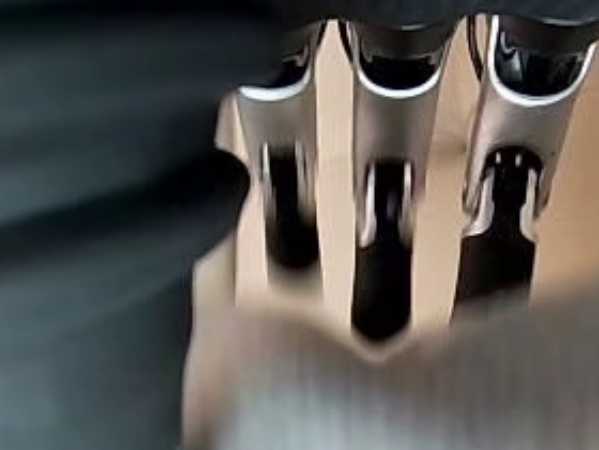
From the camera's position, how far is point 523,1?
0.075 meters

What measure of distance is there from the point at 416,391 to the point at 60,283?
0.043 metres

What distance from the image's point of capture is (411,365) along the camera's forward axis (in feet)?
0.259

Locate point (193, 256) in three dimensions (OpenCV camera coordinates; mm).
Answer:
(-11, 3, 66)

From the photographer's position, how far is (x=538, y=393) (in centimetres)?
7.5

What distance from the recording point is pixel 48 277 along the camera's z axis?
58 millimetres

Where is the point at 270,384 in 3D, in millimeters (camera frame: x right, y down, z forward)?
(-4, 21, 84)

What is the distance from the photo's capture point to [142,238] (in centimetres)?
6.2

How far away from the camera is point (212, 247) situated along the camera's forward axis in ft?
0.223

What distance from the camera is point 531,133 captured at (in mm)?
136

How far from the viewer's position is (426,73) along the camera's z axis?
140 mm

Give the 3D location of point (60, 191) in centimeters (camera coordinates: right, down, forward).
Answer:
(-2.1, -0.3, 5.8)

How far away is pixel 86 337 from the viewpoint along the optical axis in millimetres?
63
